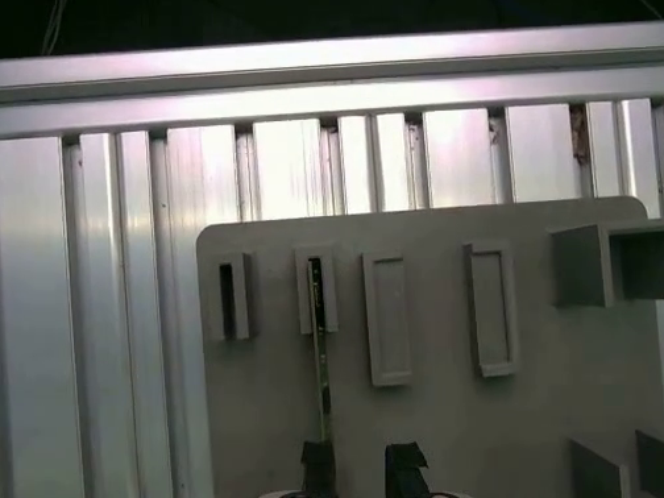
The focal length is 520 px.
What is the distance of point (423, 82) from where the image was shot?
24.9 centimetres

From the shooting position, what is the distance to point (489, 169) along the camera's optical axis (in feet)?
0.809

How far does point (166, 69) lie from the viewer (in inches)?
9.57

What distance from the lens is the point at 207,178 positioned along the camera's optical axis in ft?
0.797

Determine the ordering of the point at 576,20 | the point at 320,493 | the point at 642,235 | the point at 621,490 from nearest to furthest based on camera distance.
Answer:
the point at 320,493 < the point at 621,490 < the point at 642,235 < the point at 576,20

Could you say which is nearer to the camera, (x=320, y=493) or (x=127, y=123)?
(x=320, y=493)

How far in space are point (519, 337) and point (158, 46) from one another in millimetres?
1059

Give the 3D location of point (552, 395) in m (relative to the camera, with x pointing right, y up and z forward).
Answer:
(0.100, -0.066, 0.233)

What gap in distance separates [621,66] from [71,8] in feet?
3.759

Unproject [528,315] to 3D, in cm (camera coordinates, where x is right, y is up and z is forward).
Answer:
(8.9, -3.0, 23.5)

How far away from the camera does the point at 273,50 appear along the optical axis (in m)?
0.246

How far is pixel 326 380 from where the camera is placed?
0.225 metres

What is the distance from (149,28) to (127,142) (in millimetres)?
975

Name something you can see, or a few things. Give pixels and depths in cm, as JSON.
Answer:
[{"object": "grey plastic holder tray", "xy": [436, 430], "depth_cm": 23.0}, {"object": "long green ram stick", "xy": [324, 384], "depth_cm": 22.5}]

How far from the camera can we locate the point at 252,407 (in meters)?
0.228

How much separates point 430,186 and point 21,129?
7.53 inches

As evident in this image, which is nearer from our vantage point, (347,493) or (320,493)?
(320,493)

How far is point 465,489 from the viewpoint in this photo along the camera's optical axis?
0.229m
